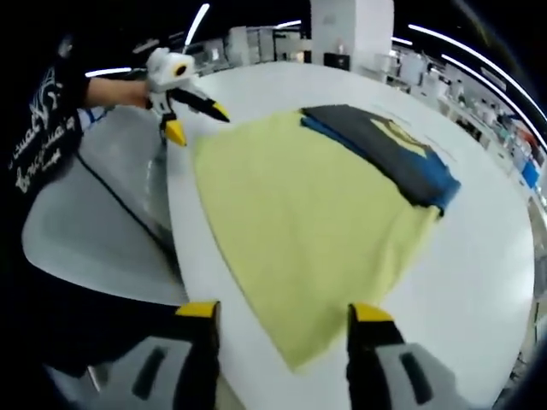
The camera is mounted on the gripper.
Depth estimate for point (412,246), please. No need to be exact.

It's 6 in away.

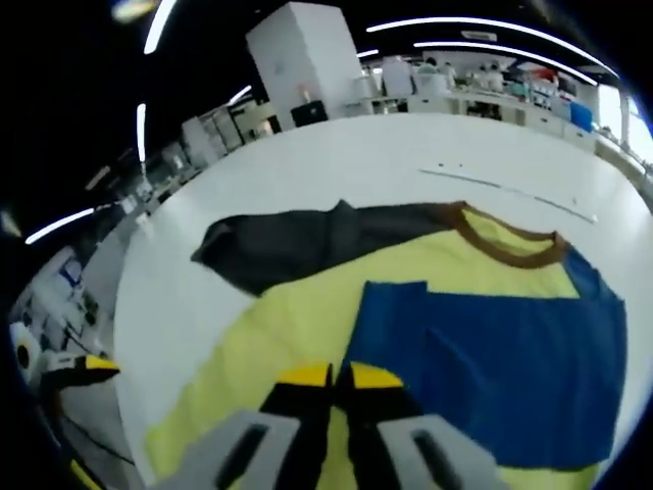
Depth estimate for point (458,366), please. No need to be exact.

It's 4 in away.

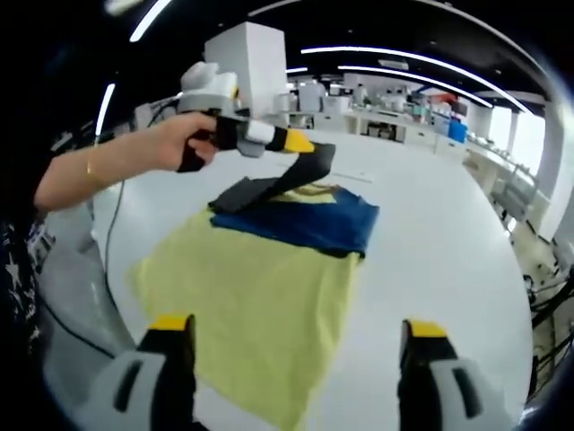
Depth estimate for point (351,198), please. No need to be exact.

It's 15 in away.

